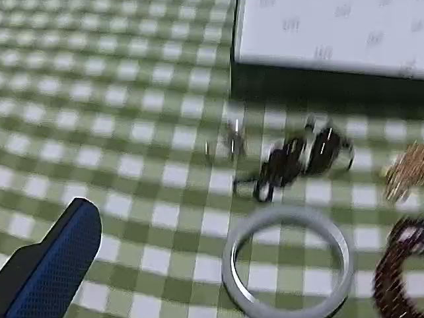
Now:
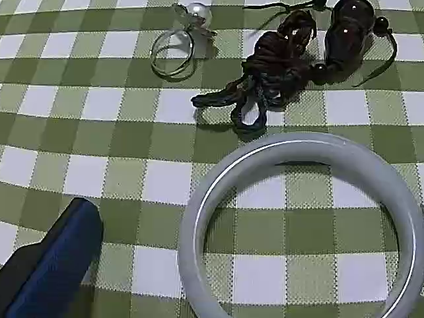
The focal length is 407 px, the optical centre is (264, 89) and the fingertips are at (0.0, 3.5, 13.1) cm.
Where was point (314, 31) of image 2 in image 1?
[304, 146]
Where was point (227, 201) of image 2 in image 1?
[248, 237]
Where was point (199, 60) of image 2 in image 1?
[235, 156]
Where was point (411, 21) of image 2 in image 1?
[365, 140]
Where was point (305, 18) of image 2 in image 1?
[300, 140]
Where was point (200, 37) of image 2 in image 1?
[237, 143]
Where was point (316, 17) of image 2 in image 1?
[306, 137]
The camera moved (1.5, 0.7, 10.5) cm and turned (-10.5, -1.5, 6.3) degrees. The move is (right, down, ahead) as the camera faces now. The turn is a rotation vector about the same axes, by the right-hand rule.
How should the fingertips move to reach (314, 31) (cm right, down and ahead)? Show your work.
Same point in image 1: (304, 146)
Lens distortion: small
With the camera's turn undone = (304, 146) rotated by (10.5, 1.5, -6.3) degrees = (316, 66)
Shift in y = 66 − 31 = 35 px
Pixels from centre = 66 − 89 = -23 px
Depth = (focal length × move down − pixels from centre × move ahead) / shift = (407 × 0.7 − (-23) × 10.5) / 35 = (284.9 − (-241.5)) / 35 = 526.4 / 35 = 15.0 cm
Right of the camera = (x − centre x) × depth / focal length = (314 − 264) × 15.0 / 407 = 1.8 cm
Down from the camera = (y − centre y) × depth / focal length = (31 − 89) × 15.0 / 407 = -2.1 cm
From the fingertips = (right, down, depth) − fingertips = (1.8, -2.1, 15.0) − (0.0, 3.5, 13.1) = (1.8, -5.6, 1.9) cm
Between the fingers? no
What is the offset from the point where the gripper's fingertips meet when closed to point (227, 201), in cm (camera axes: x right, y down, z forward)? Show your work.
Same point in image 1: (248, 237)
Lens distortion: too large to triangulate
Depth by eye ≈ 11.7 cm
Right of the camera = (x − centre x) × depth / focal length = (227 − 264) × 11.7 / 407 = -1.1 cm
Down from the camera = (y − centre y) × depth / focal length = (201 − 89) × 11.7 / 407 = 3.2 cm
From the fingertips = (right, down, depth) − fingertips = (-1.1, 3.2, 11.7) − (0.0, 3.5, 13.1) = (-1.1, -0.3, -1.4) cm
Between the fingers? yes
